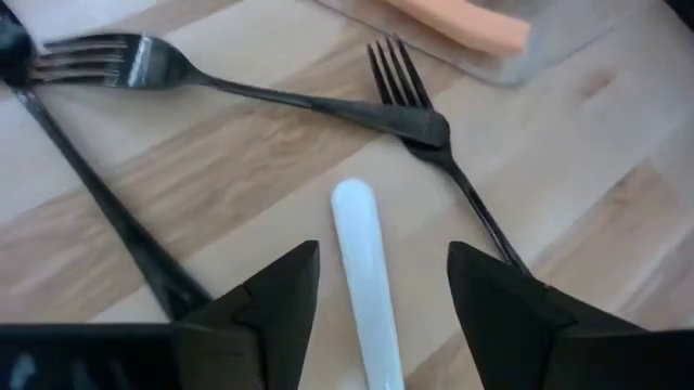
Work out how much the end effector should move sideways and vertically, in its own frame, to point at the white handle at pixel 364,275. left 0.5 centimeters; down 2.3 centimeters
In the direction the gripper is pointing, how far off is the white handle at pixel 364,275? 2.5 centimeters
